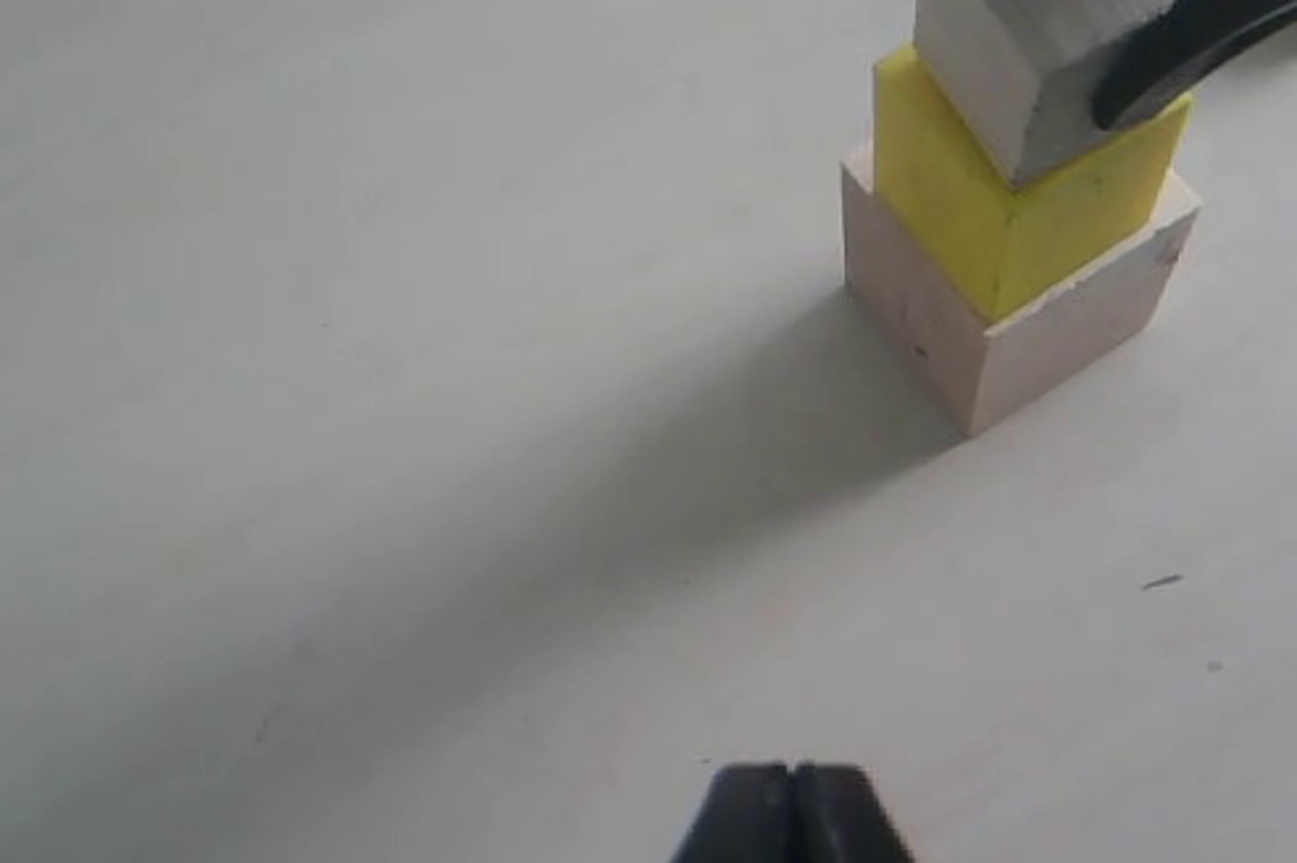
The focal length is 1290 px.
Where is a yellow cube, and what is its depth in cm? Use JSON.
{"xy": [1008, 246], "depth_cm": 34.4}
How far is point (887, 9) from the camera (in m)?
0.518
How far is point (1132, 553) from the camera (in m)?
0.440
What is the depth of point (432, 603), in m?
0.449
